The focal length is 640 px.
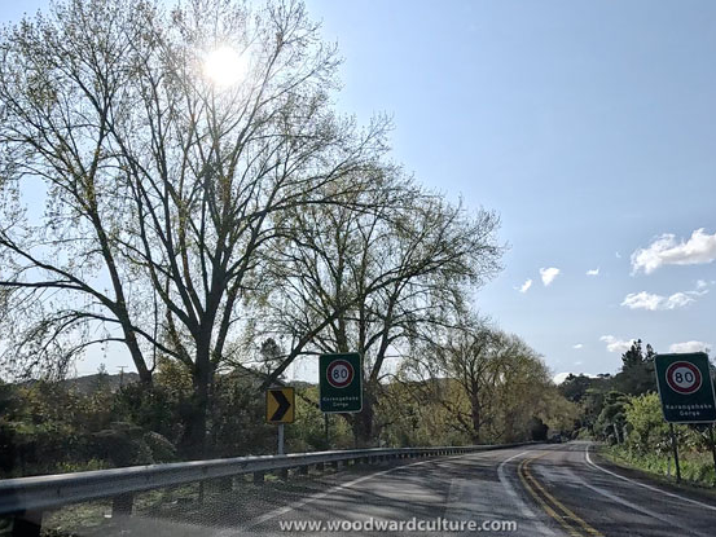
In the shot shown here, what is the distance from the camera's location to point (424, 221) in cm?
3322

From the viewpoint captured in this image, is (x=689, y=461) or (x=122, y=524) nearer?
(x=122, y=524)

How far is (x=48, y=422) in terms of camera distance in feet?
56.4

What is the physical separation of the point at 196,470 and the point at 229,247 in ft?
48.7

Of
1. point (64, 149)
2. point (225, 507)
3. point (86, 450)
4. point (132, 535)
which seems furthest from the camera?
point (64, 149)

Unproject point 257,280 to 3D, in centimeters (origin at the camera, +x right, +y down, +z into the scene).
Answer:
(-441, 52, 2831)

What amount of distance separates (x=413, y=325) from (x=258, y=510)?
23.2 metres

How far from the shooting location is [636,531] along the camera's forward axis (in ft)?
25.9

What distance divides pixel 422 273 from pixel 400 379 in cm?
913

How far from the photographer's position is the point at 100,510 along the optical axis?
989cm

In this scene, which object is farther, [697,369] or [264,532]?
[697,369]

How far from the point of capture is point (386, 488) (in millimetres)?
13714

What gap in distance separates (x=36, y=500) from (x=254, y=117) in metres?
21.3

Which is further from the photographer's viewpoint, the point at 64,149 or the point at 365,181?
the point at 365,181

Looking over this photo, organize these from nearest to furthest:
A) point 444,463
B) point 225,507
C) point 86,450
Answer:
point 225,507
point 86,450
point 444,463

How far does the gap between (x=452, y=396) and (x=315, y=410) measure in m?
36.3

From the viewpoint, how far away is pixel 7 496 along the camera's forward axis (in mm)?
5910

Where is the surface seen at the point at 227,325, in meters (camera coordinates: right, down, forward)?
(-5.16, 2.27, 25.64)

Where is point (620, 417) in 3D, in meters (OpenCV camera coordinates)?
(25.23, 14.31, 59.55)

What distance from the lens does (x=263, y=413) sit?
2649cm

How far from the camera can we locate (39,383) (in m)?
20.5

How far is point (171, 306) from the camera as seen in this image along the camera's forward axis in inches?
937

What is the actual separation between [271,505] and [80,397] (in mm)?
13036
